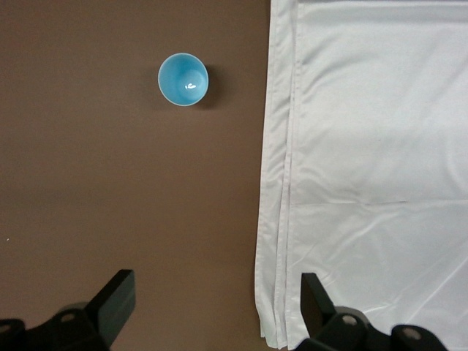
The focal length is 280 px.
(1) Checking: how far is the blue cup from my camera right now? No need to be exact. Don't use digits.
Solution: Five hundred millimetres.
(2) I need to point straight at the blue cup. How much left/right, how much up/down? No need to be exact. Don't use digits.
Solution: Left: eighty-four millimetres / up: two hundred thirteen millimetres.
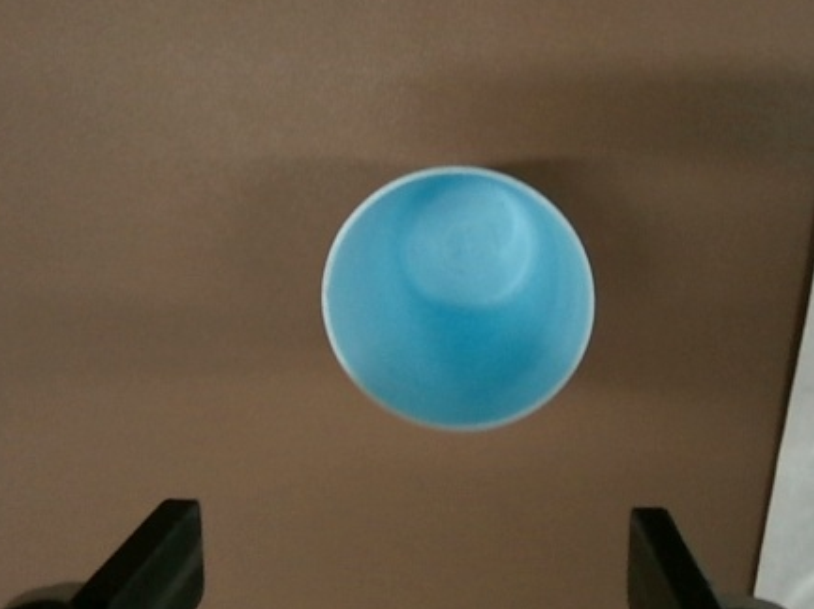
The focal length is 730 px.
(3) Checking: how far is the blue cup from my camera right now? No need to be exact. Don't use digits.
Solution: Two hundred ninety millimetres.
(4) I need to point straight at the blue cup. How much left/right, how much up/down? No need to be exact. Don't use digits.
Solution: Right: nine millimetres / up: forty-three millimetres.
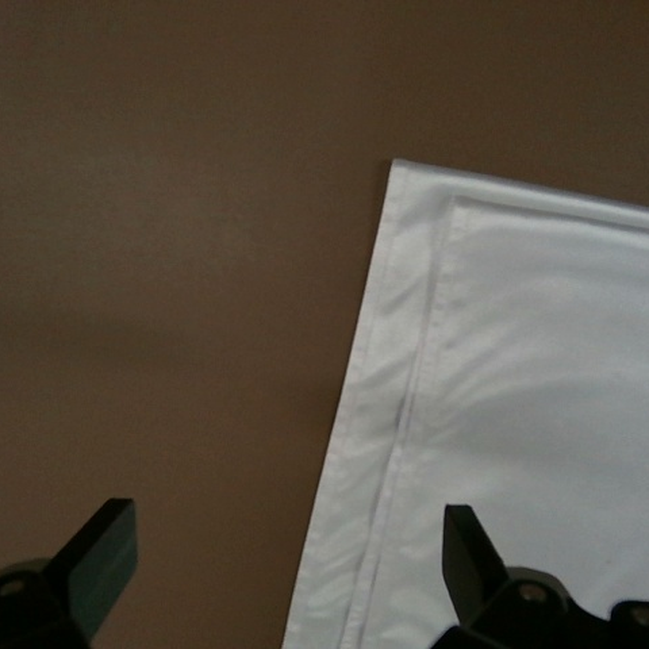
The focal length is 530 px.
(5) Checking: how far is the cloth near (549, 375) from my camera right now? No need to be exact. Don't use digits.
Solution: Three hundred fifty-six millimetres.
(6) I need to point straight at the cloth. How much left/right, how much up/down? No need to be exact. Don't use digits.
Solution: Right: one hundred sixty-four millimetres / up: fifteen millimetres.
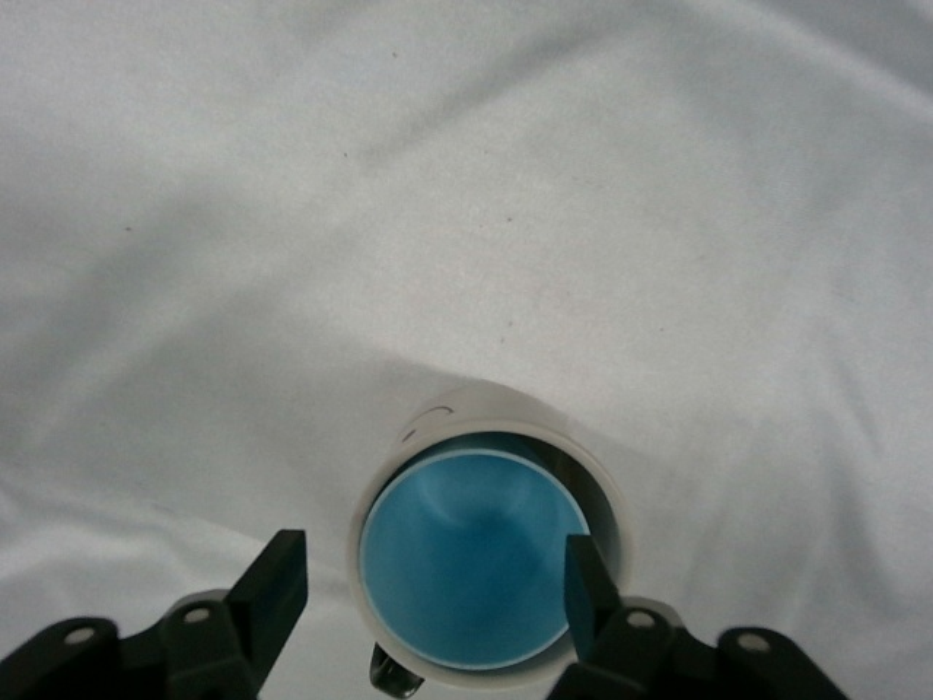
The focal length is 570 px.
(7) Checking: how far is the blue cup from my camera right now? No need to be exact. Don't use digits.
Solution: Two hundred forty-nine millimetres.
(8) I need to point straight at the cloth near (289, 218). How much left/right, how much up/down? No need to be exact. Don't use digits.
Solution: Left: sixty-nine millimetres / up: one hundred fifteen millimetres.
